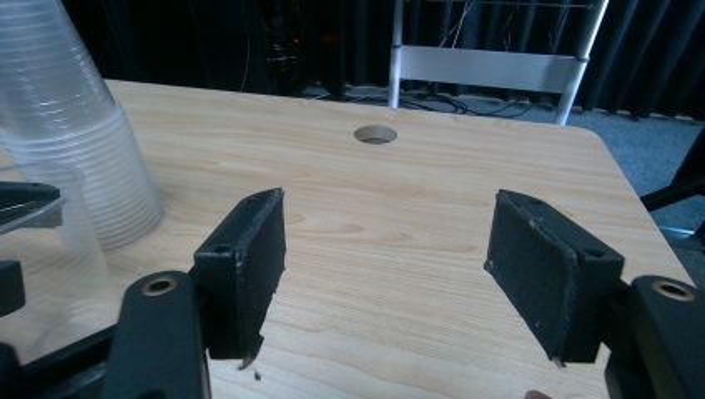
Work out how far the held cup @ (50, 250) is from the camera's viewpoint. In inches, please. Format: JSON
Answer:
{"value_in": 7.6}
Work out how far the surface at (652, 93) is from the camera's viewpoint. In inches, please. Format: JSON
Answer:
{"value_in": 69.2}
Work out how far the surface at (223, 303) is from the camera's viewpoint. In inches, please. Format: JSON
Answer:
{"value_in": 2.8}
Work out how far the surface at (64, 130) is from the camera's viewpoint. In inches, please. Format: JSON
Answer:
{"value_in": 8.3}
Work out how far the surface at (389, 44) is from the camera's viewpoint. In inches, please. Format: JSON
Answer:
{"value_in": 82.4}
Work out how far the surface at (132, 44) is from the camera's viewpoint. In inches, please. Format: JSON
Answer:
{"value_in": 55.1}
